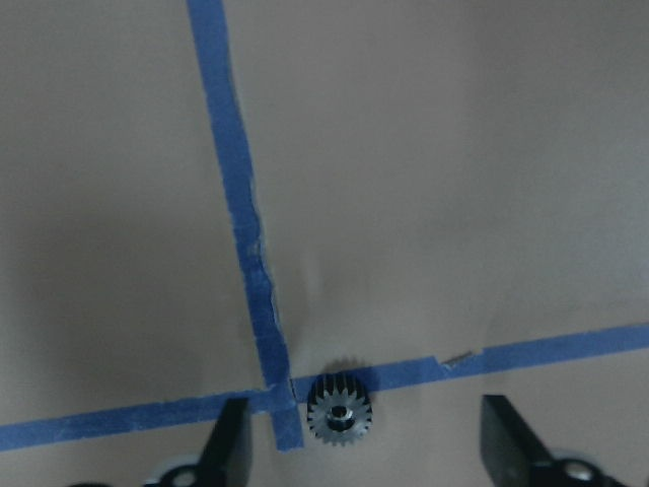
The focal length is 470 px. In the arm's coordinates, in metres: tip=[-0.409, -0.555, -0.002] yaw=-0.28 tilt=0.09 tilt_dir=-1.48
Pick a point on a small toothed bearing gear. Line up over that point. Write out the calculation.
Small toothed bearing gear: at (339, 408)
Where the gripper would land: (363, 414)
Gap right in the image ≈ -0.008 m
Gap up in the image ≈ 0.002 m
Image right, in the arm's axes = (cos(yaw), sin(yaw)) = (cos(-0.28), sin(-0.28)) = (0.961, -0.276)
Image up, in the arm's axes = (-sin(yaw), cos(yaw)) = (0.276, 0.961)
Move = gap right × image right + gap up × image up = -0.008 × (0.961, -0.276) + 0.002 × (0.276, 0.961) = (-0.007, 0.004) m
Target = tip + move = (-0.409, -0.555) + (-0.007, 0.004) = (-0.416, -0.551) m
Length of the move = √((-0.007)² + 0.004²) = 0.008 m
Lined up already (within 0.02 m)? 0.008 < 0.02, so yes
